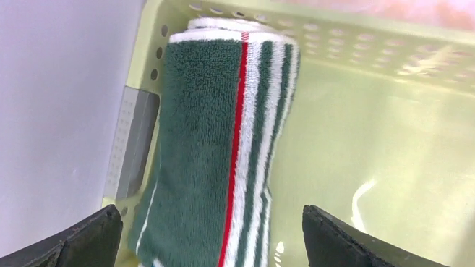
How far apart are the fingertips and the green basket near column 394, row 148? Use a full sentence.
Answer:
Right now, the green basket is 158 millimetres from the gripper tips.
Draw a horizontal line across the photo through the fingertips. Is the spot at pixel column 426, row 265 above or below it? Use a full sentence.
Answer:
In the photo, the spot at pixel column 426, row 265 is below the fingertips.
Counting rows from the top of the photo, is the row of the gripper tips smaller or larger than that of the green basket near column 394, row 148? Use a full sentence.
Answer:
The row number is larger for the gripper tips.
